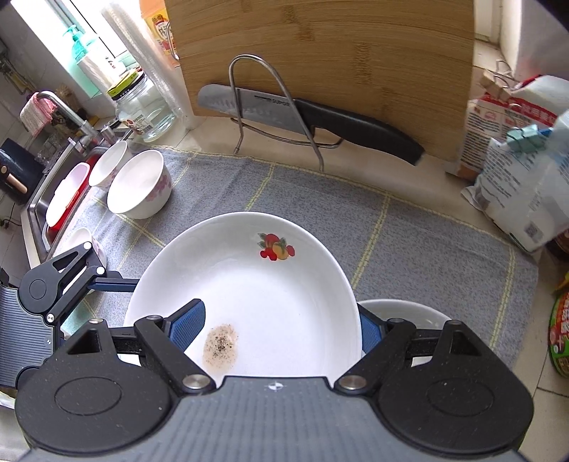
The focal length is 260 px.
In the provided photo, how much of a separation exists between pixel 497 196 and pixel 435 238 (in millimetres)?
77

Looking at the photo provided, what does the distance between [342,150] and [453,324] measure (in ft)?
0.871

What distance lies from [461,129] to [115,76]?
0.638m

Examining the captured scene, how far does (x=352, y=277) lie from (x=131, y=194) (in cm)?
35.4

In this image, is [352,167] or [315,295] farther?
[352,167]

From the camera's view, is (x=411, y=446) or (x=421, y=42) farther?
(x=421, y=42)

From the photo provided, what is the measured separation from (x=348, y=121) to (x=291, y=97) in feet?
0.194

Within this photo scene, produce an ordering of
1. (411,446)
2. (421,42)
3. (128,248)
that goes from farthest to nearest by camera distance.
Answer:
(128,248) → (421,42) → (411,446)

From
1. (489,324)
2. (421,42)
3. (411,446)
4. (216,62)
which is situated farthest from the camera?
(216,62)

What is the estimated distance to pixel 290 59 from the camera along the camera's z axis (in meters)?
0.215

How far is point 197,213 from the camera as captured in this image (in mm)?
337

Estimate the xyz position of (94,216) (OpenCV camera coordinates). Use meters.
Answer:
(-0.370, -0.053, 0.445)

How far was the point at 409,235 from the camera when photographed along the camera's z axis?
23.2 centimetres

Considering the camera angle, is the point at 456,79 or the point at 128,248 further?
the point at 128,248

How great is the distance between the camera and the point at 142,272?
1.076 feet

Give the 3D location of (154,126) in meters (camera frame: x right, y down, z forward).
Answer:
(-0.250, -0.239, 0.465)

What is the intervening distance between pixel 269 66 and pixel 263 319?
0.214 m

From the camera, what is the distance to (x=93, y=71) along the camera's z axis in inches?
14.89

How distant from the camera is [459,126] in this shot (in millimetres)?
168

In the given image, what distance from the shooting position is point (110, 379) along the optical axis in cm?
5.1

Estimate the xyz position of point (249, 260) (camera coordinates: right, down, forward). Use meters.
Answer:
(-0.018, 0.012, 0.176)

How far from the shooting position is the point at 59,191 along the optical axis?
1.942ft

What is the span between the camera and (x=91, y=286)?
0.587 ft
